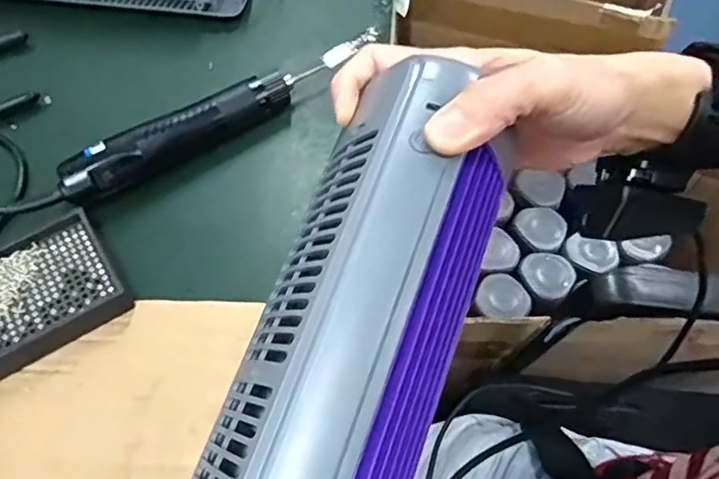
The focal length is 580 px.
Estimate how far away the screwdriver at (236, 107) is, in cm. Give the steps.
Opposite edges: (58, 191), (375, 40)
True size parallel to the image plane ≈ 28.9 cm
Size in the image = √((375 − 58)² + (191 − 40)²) = 351 px
Depth = focal length × true size ÷ size in the image = 580 × 28.9 ÷ 351 = 47.8 cm
